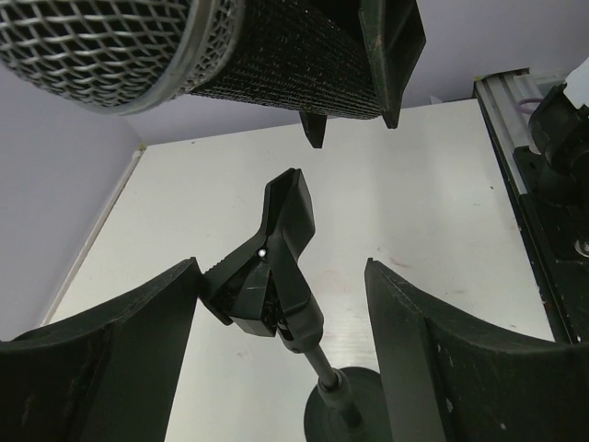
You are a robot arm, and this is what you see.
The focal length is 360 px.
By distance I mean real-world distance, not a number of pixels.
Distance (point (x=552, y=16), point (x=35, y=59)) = 75.6 centimeters
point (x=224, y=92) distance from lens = 10.2 centimeters
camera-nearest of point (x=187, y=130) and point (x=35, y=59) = point (x=35, y=59)
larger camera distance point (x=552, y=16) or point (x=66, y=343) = point (x=552, y=16)
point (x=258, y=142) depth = 73.5 centimeters
